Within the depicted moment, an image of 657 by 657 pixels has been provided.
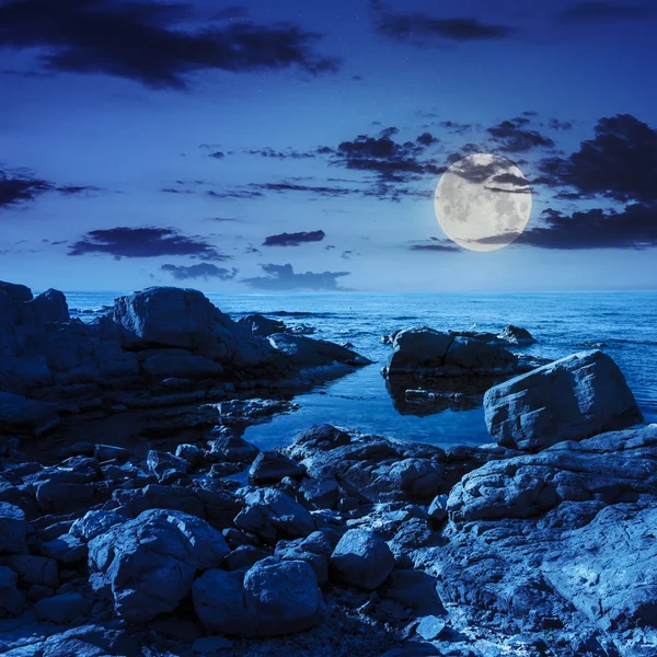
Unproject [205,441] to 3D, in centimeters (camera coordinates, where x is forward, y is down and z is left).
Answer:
(1916, 388, 421)

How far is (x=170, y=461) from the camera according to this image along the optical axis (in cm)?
1510

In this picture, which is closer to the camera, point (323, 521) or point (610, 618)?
point (610, 618)

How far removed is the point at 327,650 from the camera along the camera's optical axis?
669 centimetres

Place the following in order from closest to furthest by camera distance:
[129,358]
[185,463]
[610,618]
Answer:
[610,618] < [185,463] < [129,358]

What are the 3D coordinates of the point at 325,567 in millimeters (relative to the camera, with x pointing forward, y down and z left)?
(8047, 3437, 39)

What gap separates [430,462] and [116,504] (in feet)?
23.4

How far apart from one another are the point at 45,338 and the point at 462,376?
22090mm

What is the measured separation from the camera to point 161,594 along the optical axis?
6.94 metres

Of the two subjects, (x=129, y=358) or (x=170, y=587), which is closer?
(x=170, y=587)

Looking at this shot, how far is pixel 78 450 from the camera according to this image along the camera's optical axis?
55.5ft

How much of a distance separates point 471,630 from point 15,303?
26.9m

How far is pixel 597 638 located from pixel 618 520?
95.6 inches

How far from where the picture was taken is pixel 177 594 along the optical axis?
23.1 feet

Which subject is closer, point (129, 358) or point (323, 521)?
point (323, 521)

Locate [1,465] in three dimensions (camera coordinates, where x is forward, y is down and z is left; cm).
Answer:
(1527, 375, 891)

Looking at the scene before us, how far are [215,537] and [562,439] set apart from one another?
10432mm

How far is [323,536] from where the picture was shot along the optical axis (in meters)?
8.70

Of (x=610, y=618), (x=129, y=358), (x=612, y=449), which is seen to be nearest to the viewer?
(x=610, y=618)

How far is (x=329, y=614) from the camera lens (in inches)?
287

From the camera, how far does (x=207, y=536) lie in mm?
7902

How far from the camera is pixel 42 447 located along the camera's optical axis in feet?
60.4

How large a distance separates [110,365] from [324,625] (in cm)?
2249
